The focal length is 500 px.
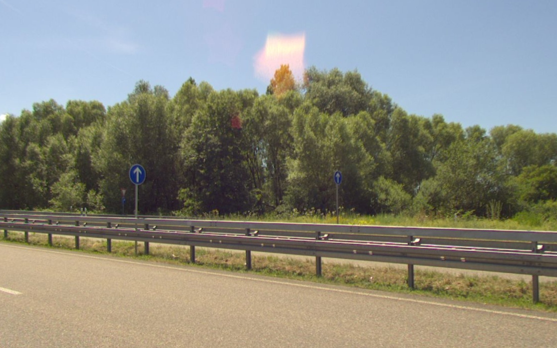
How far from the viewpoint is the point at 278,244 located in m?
10.6

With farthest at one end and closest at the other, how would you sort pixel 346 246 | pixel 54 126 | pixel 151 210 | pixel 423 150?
pixel 54 126 > pixel 423 150 > pixel 151 210 > pixel 346 246

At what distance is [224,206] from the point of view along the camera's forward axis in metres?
42.8

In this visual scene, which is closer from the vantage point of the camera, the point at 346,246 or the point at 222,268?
the point at 346,246

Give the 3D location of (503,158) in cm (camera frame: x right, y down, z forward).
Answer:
(1901, -123, 4378)

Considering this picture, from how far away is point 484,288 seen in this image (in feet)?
28.1

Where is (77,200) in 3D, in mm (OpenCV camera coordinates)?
(-21697, 2753, 52456)

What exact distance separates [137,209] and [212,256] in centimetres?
3563

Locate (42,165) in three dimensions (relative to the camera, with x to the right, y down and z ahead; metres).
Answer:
(-28.45, -1.03, 58.64)

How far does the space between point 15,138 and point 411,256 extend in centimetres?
6270

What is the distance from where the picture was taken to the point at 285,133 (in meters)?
50.2

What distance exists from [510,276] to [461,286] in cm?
85

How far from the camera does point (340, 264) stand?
36.0 ft

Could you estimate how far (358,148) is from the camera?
43.9 meters

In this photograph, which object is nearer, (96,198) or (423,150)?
(96,198)

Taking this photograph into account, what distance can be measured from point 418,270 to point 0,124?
2481 inches

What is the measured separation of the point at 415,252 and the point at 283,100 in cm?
4660

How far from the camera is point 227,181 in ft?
141

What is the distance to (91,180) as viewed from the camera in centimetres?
5687

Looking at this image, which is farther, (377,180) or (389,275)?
(377,180)

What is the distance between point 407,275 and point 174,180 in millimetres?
41961

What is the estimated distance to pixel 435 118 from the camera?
73.3 m

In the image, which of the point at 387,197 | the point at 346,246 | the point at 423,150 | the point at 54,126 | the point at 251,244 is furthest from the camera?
the point at 54,126
